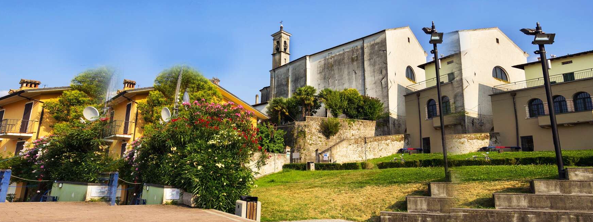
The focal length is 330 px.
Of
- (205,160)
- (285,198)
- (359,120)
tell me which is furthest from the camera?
(359,120)

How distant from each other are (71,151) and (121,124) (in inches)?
361

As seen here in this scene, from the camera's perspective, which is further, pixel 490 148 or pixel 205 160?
pixel 490 148

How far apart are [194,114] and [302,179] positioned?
340 inches

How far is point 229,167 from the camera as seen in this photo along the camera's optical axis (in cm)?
1153

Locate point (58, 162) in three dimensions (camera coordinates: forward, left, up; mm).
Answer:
(15478, 11301, -2437)

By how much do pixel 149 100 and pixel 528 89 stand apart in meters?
28.7

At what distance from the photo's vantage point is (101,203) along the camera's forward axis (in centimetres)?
1144

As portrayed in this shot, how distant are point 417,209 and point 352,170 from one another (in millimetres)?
10318

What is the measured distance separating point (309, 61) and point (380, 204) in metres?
42.5

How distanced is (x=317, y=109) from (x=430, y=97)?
14.2 metres

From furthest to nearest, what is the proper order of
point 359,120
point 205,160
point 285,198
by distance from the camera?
1. point 359,120
2. point 285,198
3. point 205,160

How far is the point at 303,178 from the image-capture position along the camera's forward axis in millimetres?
20272

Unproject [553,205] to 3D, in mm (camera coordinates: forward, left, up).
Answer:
(10074, -7535, -2772)

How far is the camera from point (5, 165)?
2024 centimetres

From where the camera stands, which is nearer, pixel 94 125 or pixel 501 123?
pixel 94 125

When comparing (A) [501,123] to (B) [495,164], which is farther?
(A) [501,123]

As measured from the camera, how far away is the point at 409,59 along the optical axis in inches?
1781

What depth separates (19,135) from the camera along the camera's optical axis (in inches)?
960

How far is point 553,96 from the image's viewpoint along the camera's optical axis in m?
26.7

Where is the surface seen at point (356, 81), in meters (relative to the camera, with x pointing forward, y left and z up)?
(46.29, -8.27, 4.14)

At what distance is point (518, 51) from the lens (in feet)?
94.7

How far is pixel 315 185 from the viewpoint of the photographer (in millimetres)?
16866
